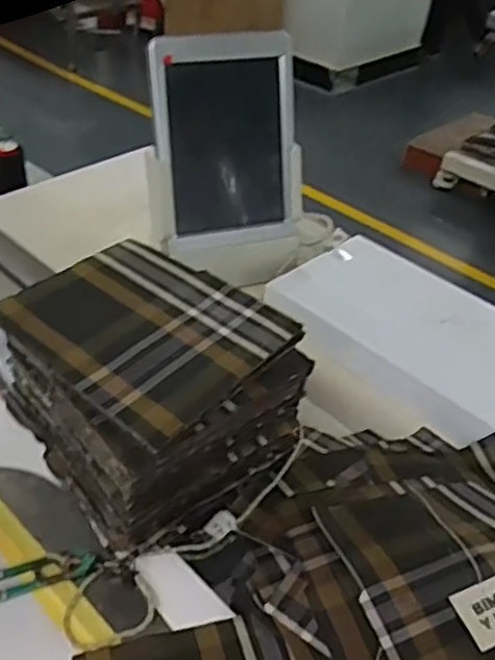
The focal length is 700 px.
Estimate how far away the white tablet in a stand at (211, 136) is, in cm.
70.2
